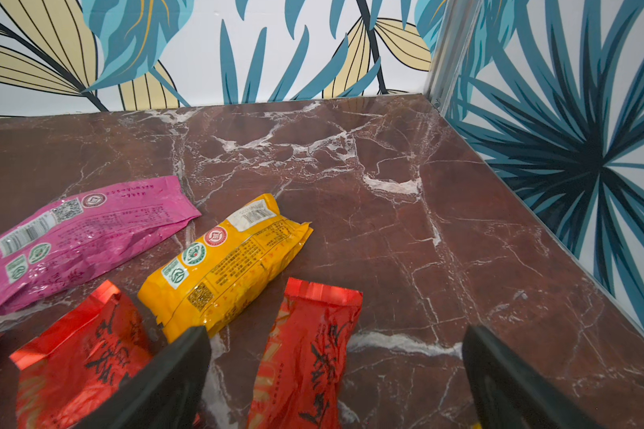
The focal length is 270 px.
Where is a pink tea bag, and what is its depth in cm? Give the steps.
Pixel: (95, 228)
Opposite edges: (54, 202), (87, 281)
Span in the image = √((87 − 54)² + (281 − 202)²) = 86 px
Real span ≈ 6.3 cm
Depth = focal length × real span / span in the image = 270 × 6.3 / 86 = 19.8 cm
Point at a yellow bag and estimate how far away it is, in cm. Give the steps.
Pixel: (199, 291)
Opposite edges: (203, 235), (252, 300)
Span in the image = √((252 − 203)² + (300 − 235)²) = 81 px
Real span ≈ 5.4 cm
Depth = focal length × real span / span in the image = 270 × 5.4 / 81 = 18.0 cm
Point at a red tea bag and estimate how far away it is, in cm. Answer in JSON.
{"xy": [300, 373], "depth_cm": 14.5}
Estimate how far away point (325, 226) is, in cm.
25.4
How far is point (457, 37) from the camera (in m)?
0.425
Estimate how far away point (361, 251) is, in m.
0.237
